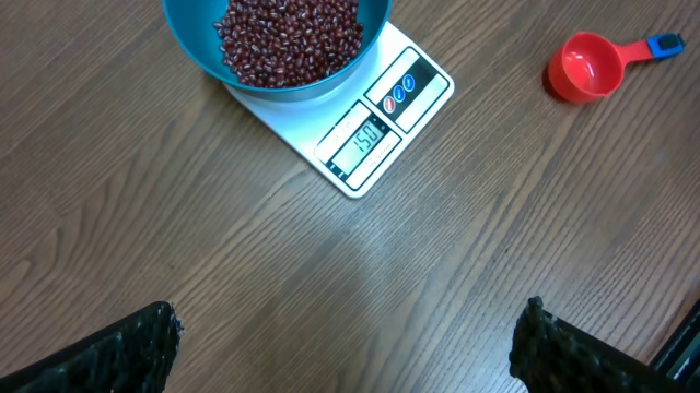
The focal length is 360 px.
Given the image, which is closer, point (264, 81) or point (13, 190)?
point (264, 81)

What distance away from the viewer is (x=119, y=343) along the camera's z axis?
73 mm

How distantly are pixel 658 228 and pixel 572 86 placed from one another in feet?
0.539

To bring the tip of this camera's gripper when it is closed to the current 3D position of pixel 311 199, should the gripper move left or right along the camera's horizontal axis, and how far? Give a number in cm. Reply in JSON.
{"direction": "left", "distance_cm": 3.7}

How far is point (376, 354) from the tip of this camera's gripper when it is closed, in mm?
254

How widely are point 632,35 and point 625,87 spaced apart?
0.196 ft

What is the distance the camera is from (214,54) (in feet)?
0.977

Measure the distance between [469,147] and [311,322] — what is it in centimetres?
22.6

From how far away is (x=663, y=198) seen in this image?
1.141ft

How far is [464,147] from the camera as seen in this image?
0.350m

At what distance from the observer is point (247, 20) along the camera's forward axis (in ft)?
0.991

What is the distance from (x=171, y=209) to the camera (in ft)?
1.100

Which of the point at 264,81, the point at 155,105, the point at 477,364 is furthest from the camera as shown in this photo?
the point at 155,105

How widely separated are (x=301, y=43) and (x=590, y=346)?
0.960 ft

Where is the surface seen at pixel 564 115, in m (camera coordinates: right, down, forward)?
(0.216, -0.084, 0.357)

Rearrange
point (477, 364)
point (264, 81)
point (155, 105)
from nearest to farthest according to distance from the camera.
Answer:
point (264, 81), point (477, 364), point (155, 105)

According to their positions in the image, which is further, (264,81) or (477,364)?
(477,364)

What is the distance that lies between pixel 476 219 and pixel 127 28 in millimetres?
399

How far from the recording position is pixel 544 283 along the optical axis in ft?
1.098

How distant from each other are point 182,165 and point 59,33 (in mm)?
191

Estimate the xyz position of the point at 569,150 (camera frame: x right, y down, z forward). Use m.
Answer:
(0.217, -0.048, 0.352)

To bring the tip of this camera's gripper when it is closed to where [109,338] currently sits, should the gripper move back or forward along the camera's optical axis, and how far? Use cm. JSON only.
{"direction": "back", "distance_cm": 2.5}

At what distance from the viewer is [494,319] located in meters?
0.329

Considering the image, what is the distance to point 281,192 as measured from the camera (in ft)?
1.114

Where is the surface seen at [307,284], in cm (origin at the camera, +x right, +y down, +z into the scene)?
(-4.0, 8.0, 32.9)

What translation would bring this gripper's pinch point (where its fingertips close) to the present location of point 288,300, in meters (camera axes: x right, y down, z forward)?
(-0.057, 0.061, 0.232)

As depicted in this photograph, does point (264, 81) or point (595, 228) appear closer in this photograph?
point (264, 81)
